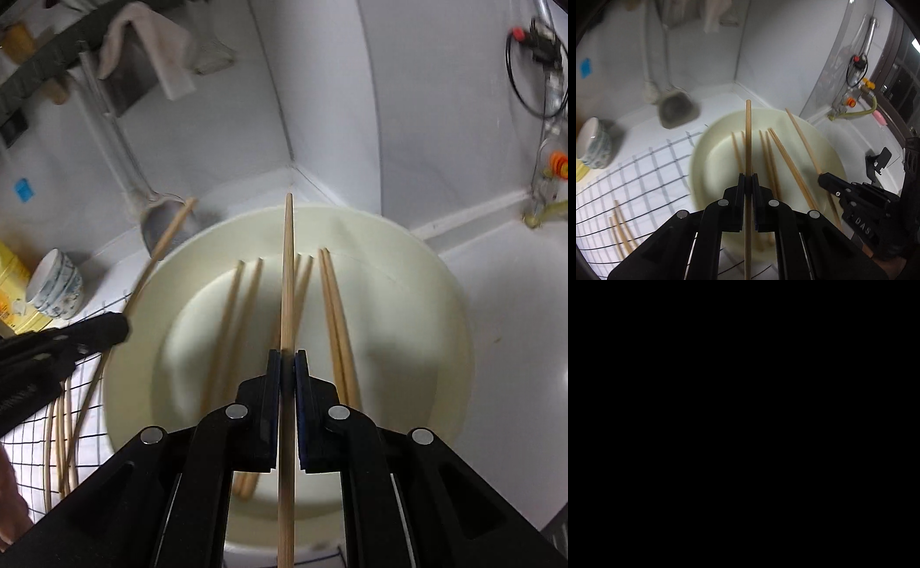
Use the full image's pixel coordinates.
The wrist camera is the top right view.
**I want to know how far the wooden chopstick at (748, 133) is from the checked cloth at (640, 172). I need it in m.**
0.244 m

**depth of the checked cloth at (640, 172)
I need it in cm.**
20.6 cm

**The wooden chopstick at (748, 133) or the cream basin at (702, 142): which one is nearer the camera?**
the wooden chopstick

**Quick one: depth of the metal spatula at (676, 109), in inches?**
10.6 in

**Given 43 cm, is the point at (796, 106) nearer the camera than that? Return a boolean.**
true

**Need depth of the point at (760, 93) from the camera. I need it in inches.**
14.6 in

